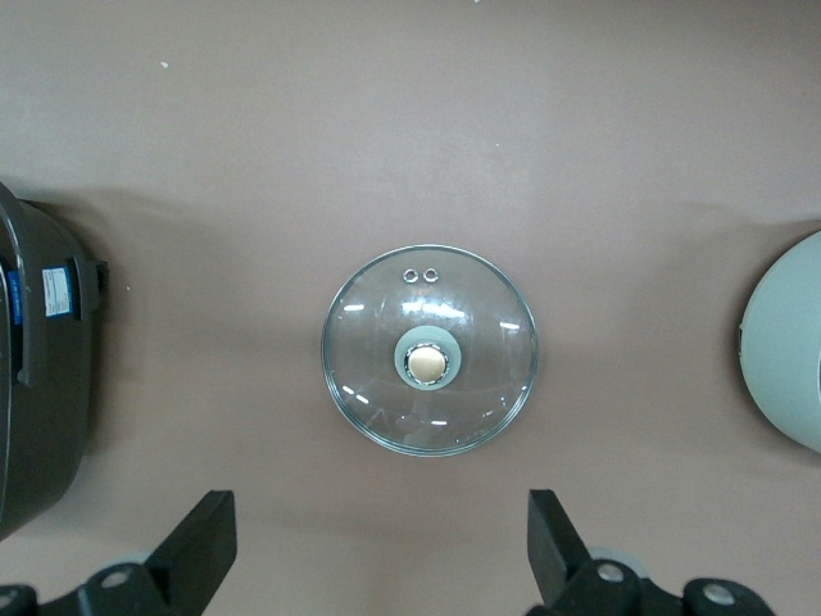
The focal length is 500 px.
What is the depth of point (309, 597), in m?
0.569
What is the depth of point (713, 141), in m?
0.496
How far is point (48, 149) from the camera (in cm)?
50.6
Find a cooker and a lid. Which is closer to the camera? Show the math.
Cooker: at (39, 372), depth ≈ 40.9 cm
Lid: at (430, 350), depth ≈ 50.4 cm
Depths: 40.9 < 50.4
Closer: cooker
